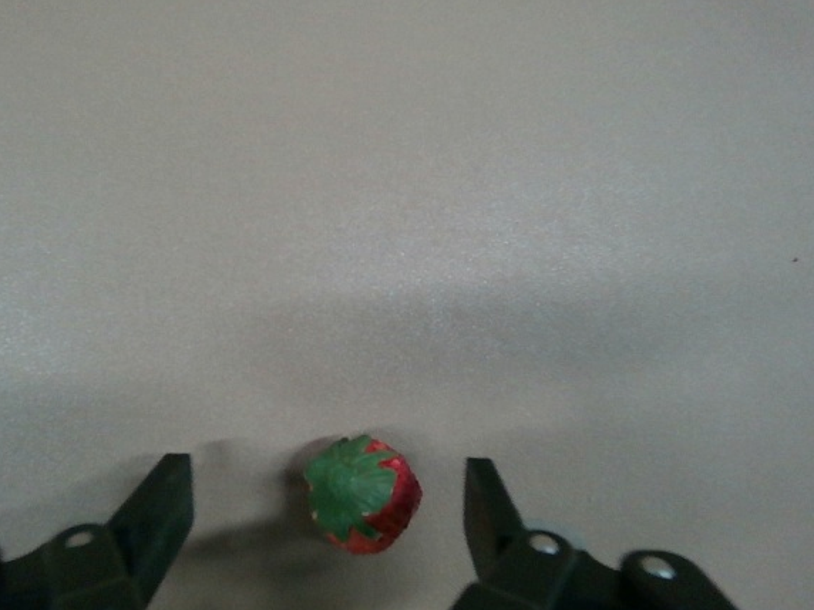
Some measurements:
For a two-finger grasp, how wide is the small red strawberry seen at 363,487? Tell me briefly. The estimated width of the small red strawberry seen at 363,487 is 29 mm.
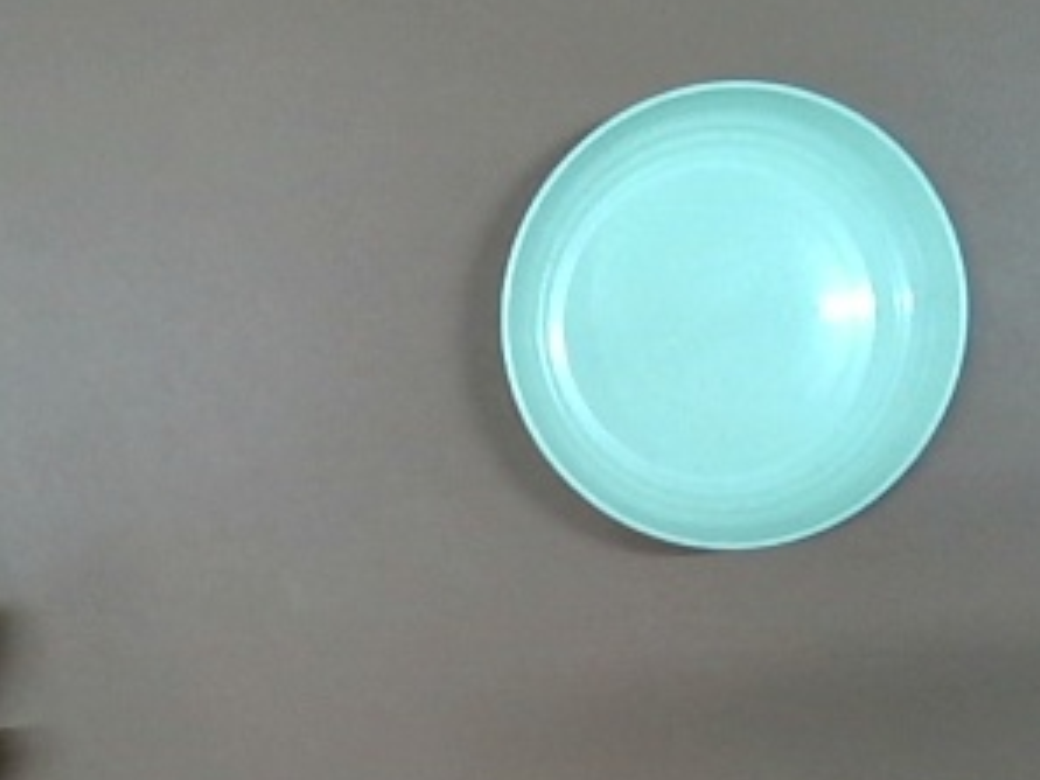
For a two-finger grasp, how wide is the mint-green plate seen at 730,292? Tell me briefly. The estimated width of the mint-green plate seen at 730,292 is 197 mm.
